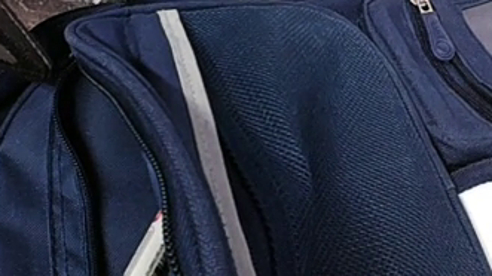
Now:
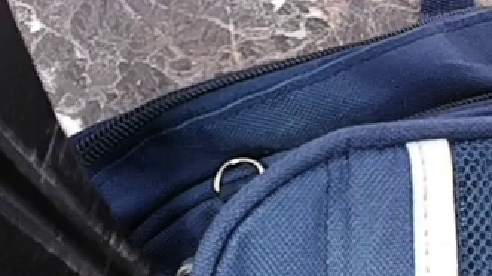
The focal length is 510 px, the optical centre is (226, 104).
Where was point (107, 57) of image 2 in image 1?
hidden
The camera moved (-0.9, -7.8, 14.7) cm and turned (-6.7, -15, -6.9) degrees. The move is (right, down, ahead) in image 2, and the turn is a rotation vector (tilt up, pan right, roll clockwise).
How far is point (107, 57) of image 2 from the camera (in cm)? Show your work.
In image 1: hidden, so can't triangulate
Depth ≈ 20.2 cm
